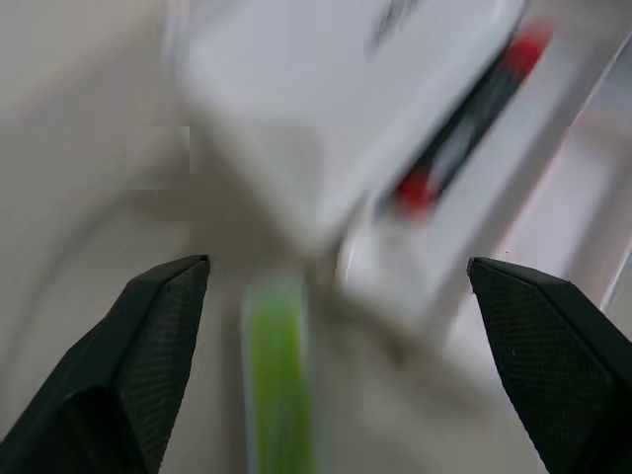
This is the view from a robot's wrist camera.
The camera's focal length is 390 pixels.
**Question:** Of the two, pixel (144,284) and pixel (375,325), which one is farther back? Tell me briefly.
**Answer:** From the camera's viewpoint, the farther of pixel (144,284) and pixel (375,325) is pixel (375,325).

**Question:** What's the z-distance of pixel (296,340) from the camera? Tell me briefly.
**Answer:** The range from the camera to pixel (296,340) is 14 cm.

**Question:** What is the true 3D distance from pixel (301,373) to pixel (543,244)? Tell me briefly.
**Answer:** The distance of pixel (301,373) from pixel (543,244) is about 10 cm.

